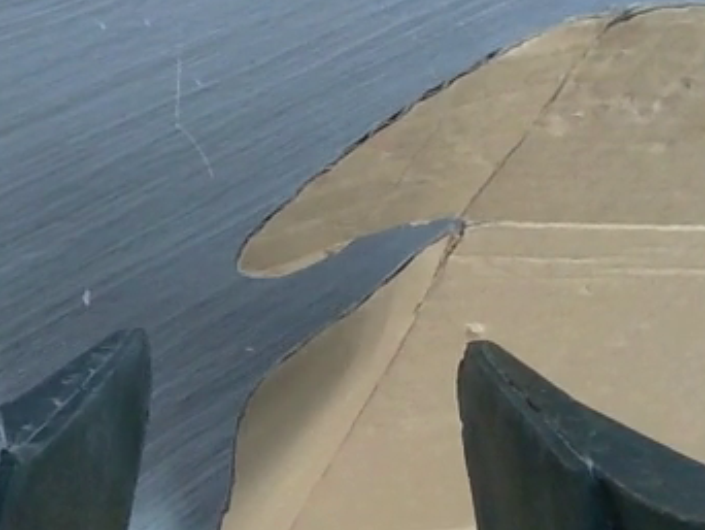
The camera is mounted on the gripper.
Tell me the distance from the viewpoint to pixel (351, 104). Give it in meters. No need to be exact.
0.41

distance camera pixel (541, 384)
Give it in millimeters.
117

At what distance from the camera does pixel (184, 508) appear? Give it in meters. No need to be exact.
0.34

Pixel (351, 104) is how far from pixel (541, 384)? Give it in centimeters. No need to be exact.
31

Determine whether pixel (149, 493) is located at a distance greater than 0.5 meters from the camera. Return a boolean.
false

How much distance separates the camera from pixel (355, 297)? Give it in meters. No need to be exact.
0.40

